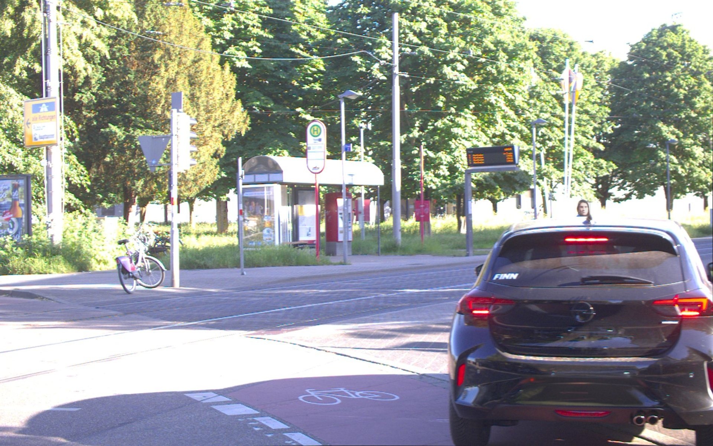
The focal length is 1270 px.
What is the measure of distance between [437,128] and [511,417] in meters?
46.6

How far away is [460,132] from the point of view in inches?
2108

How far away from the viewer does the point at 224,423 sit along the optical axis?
9238mm

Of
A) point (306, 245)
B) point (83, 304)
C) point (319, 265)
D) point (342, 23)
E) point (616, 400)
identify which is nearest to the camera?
point (616, 400)

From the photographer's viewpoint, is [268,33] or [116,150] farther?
[268,33]

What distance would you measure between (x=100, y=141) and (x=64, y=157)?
815 cm

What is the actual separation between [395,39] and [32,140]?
51.4ft

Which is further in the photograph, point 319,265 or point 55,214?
point 55,214

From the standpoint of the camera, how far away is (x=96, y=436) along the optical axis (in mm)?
8742

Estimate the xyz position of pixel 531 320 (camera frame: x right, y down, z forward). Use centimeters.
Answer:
(101, 58, 727)

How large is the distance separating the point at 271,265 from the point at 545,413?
24.9m

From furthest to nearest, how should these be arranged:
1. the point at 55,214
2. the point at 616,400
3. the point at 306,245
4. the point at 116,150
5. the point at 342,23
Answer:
the point at 342,23
the point at 116,150
the point at 55,214
the point at 306,245
the point at 616,400

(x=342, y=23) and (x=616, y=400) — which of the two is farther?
(x=342, y=23)

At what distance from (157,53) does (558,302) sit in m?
35.2

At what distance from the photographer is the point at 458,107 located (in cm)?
5236

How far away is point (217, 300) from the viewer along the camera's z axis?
21568 millimetres

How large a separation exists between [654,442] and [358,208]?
3382 centimetres

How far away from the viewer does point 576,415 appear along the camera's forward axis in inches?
278

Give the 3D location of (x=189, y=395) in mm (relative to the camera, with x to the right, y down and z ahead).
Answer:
(-1381, 1469, 10642)

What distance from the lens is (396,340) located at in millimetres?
14959

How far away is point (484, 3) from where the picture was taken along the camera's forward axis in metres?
50.9

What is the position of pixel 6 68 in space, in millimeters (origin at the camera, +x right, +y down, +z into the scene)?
(-10428, -4466, 38111)

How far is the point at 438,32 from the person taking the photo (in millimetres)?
50667
